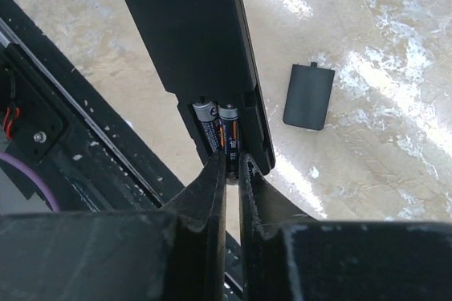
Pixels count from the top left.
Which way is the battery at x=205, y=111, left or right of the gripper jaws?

left

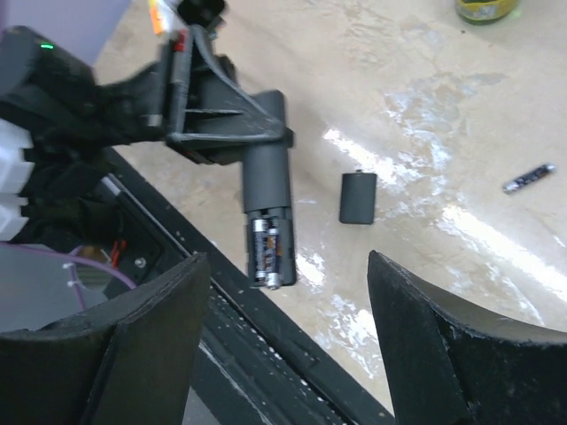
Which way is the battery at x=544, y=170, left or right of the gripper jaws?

right

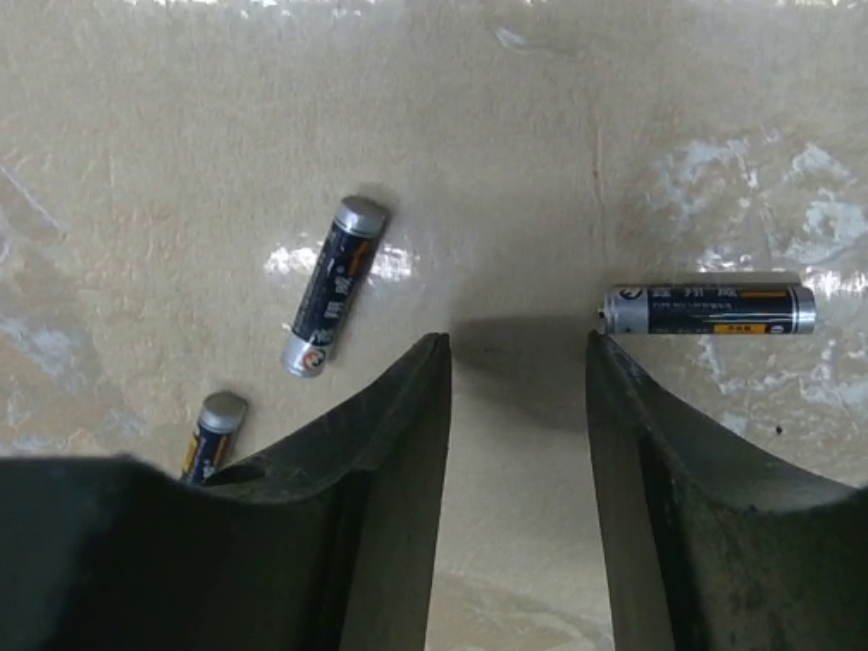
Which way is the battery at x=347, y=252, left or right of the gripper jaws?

left

